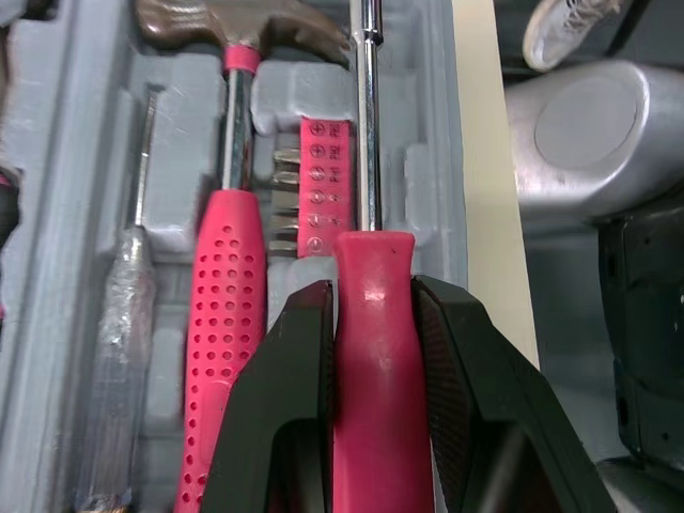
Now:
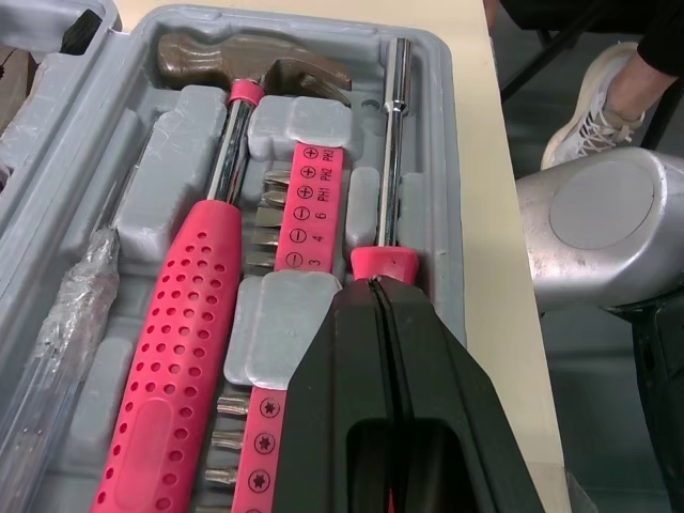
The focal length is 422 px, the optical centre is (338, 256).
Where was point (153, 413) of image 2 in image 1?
[217, 393]
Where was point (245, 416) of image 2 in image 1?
hidden
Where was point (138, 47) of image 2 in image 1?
[117, 14]
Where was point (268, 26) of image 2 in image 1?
out of view
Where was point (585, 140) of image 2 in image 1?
[571, 11]
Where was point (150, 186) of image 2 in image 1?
[165, 179]
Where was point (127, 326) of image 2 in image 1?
[172, 314]
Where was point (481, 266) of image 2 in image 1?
[479, 228]
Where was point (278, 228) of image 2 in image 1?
[295, 212]
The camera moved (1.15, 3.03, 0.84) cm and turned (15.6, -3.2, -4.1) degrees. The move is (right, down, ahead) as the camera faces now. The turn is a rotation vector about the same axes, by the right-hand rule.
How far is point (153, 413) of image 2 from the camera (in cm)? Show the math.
In image 1: (217, 393)
Lens distortion: small
Corrected for the turn = (217, 393) rotated by (-15.6, 3.2, 4.1) degrees = (213, 522)
Disparity in y = 522 - 413 = 109 px
Pixels from centre = 522 - 256 = 266 px
Depth = (focal length × move down - pixels from centre × move ahead) / disparity = (422 × 3.03 - 266 × 0.84) / 109 = (1278.66 - 223.44) / 109 = 1055.22 / 109 = 9.7 cm
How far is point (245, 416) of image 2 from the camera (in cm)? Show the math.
In image 1: hidden, so can't triangulate
Estimated depth ≈ 10.3 cm
